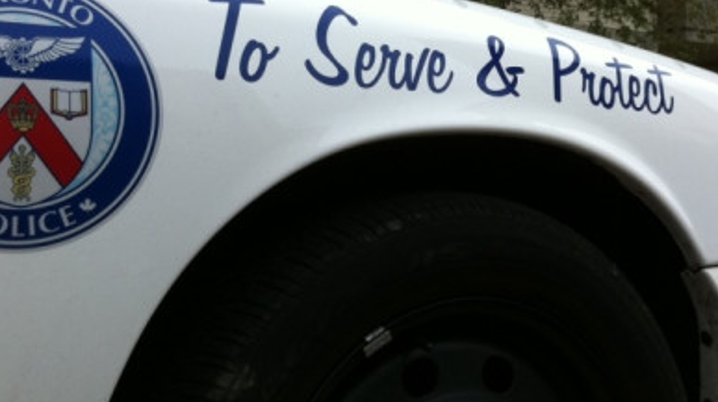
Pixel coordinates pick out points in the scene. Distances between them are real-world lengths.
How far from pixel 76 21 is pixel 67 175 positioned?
0.77 feet

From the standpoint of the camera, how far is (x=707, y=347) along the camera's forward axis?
2.07 meters

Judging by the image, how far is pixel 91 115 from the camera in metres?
1.43

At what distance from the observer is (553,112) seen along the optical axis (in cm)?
186

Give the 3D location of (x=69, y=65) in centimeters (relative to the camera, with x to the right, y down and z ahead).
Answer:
(-42, -20, 142)

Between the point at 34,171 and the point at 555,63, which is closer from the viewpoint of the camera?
the point at 34,171

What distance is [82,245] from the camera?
1431 mm

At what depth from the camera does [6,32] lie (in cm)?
139

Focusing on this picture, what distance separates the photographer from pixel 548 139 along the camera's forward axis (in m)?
1.84

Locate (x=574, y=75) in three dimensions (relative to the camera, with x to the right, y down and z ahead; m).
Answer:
(0.45, -0.26, 1.91)

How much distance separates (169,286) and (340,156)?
0.40 metres

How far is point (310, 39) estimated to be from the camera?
1.63 m

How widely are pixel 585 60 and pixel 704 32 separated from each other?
11201 mm

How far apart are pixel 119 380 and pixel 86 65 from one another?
0.51m

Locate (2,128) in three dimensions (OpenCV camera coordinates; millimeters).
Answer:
(-497, -103, 1378)

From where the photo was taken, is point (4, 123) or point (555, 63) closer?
point (4, 123)

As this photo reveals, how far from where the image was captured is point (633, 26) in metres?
11.4

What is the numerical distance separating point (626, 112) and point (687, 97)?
22 cm

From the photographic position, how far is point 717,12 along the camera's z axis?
13.2m

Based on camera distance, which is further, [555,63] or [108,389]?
[555,63]

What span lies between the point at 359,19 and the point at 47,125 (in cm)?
58
